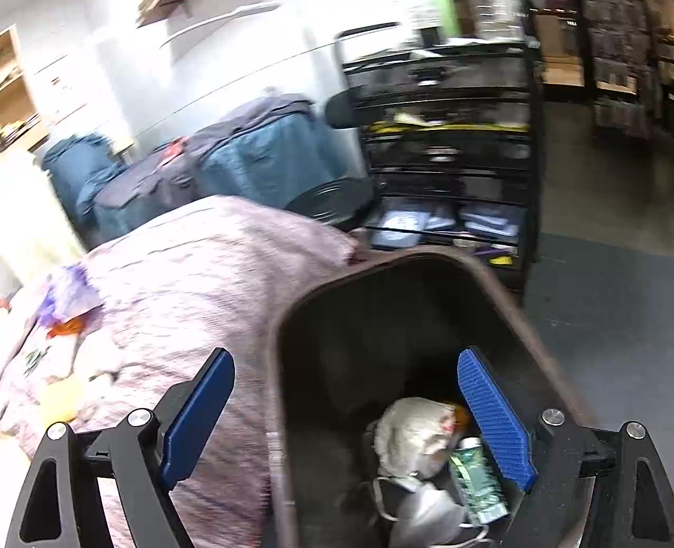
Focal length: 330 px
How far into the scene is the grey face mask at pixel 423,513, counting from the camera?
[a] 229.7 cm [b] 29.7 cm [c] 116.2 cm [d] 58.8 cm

b

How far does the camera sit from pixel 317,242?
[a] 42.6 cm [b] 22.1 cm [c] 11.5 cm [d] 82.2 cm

a

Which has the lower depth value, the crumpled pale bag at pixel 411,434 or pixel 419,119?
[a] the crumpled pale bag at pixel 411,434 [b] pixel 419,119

a

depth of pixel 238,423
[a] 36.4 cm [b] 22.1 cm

b

